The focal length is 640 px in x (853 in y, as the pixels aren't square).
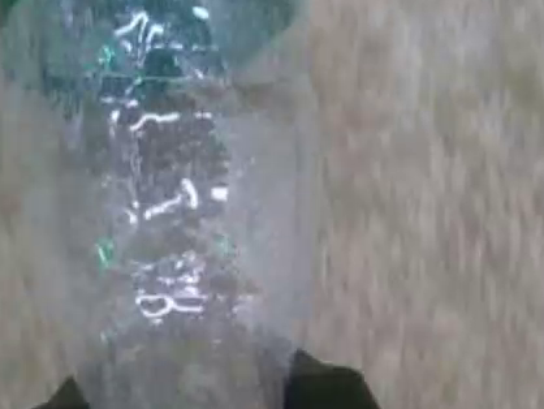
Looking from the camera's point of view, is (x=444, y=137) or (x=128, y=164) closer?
(x=128, y=164)

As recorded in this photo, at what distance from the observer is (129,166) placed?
0.10 metres

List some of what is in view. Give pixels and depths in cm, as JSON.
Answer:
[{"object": "bottle", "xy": [156, 210], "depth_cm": 10.3}]

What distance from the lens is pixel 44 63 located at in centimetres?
10.4

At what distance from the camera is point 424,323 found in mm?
167

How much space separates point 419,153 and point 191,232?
9.5 cm

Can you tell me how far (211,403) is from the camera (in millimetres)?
105

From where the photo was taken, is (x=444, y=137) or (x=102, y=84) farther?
(x=444, y=137)

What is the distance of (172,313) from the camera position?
104 millimetres

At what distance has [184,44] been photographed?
105 mm

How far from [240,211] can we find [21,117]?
1.56 inches

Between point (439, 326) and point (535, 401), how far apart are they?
0.093 feet

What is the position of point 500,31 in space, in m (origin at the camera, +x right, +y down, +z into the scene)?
(0.065, -0.038, 0.208)

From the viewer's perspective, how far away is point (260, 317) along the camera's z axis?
0.11 metres

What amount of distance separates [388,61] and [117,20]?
10.3cm

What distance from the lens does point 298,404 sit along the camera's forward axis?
0.11m

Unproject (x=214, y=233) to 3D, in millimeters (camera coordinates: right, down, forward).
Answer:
(-10, 4, 105)

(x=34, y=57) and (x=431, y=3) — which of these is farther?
(x=431, y=3)
